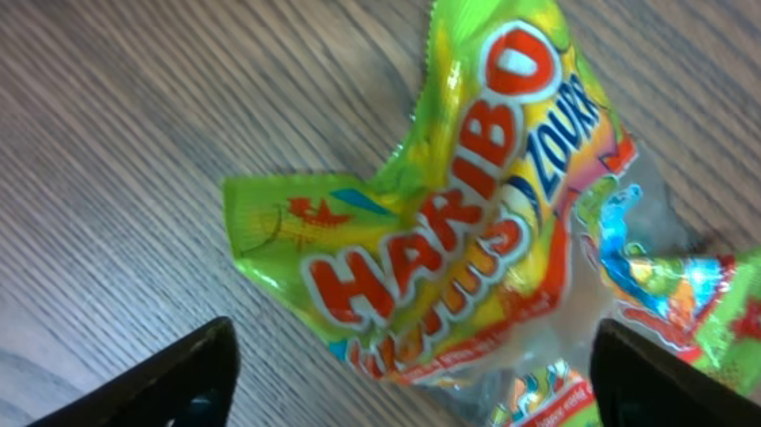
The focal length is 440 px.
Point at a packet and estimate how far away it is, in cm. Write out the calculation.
Pixel: (453, 265)
Opposite edges: (394, 380), (631, 139)
Apparent size = √((631 − 394)² + (380 − 139)²) = 338 px
Physical size ≈ 9.7 cm
Depth = focal length × physical size ÷ apparent size = 440 × 9.7 ÷ 338 = 12.6 cm
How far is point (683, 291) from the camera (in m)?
0.15
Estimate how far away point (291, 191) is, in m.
0.13
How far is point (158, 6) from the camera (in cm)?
15.2
